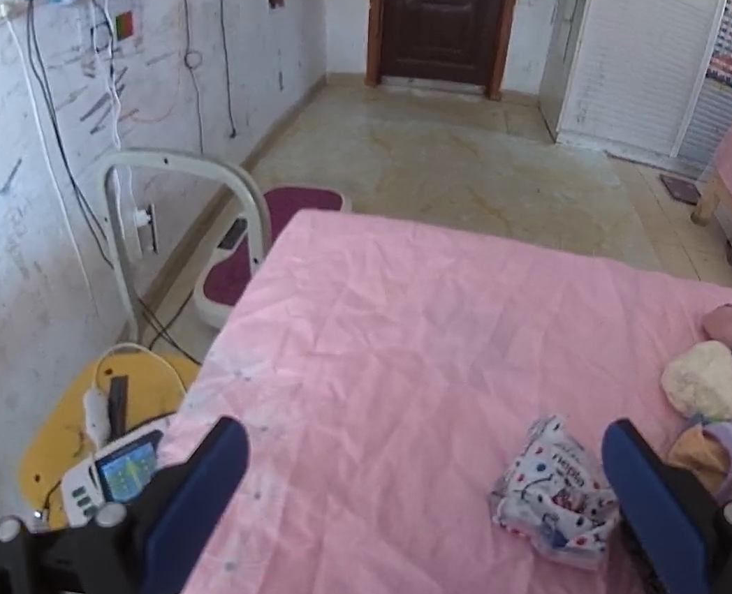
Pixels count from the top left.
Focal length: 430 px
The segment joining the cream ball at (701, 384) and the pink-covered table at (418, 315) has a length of 167 mm.
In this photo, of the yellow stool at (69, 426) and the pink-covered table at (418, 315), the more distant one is the yellow stool.
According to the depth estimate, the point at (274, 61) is 1834 mm from the camera.
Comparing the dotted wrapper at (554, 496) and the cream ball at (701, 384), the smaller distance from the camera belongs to the dotted wrapper.
